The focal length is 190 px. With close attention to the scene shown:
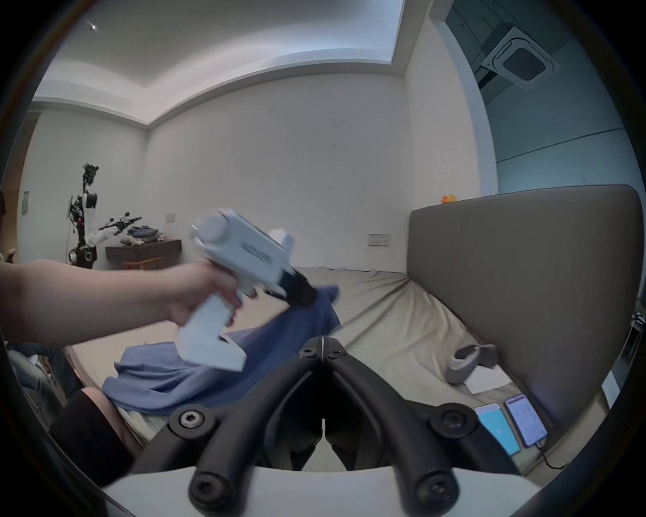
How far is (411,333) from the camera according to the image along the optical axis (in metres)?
0.597

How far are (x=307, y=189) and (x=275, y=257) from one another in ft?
4.478

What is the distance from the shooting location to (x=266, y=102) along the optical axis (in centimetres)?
134.8

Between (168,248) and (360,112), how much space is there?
223.2 centimetres

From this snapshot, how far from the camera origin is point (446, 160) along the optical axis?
2.709 feet

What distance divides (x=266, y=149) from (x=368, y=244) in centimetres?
119.8

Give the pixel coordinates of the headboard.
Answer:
[524, 278]

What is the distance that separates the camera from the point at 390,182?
54.24 inches

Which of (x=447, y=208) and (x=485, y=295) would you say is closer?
(x=485, y=295)

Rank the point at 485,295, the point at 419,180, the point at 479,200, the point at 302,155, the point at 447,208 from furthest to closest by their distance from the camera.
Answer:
the point at 302,155 → the point at 419,180 → the point at 447,208 → the point at 479,200 → the point at 485,295

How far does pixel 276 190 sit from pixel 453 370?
1.593 metres

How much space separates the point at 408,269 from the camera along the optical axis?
1.375m

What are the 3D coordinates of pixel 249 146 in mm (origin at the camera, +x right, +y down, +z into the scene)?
(-666, -1015, 1447)

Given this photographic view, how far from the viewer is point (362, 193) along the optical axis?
4.669 feet

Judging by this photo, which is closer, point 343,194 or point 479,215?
point 479,215

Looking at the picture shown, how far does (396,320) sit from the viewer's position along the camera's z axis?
0.701 meters

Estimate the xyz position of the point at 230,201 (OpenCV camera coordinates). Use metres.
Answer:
(-0.840, -0.523, 1.559)

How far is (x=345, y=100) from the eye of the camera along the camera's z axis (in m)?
1.281
